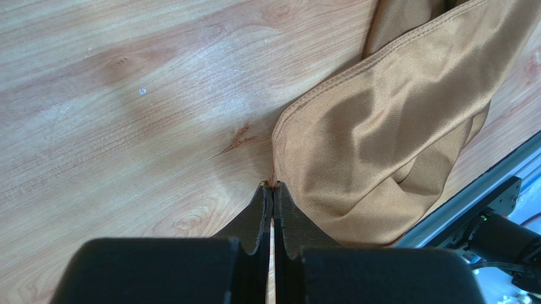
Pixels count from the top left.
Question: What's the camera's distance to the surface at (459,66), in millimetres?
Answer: 229mm.

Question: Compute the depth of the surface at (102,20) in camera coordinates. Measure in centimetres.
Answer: 11.9cm.

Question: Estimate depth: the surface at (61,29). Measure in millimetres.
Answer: 114mm.

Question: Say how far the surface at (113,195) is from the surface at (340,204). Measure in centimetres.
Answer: 15.7cm.

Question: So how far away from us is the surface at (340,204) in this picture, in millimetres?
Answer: 217mm.

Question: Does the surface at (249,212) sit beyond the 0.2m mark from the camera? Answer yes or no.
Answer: No.

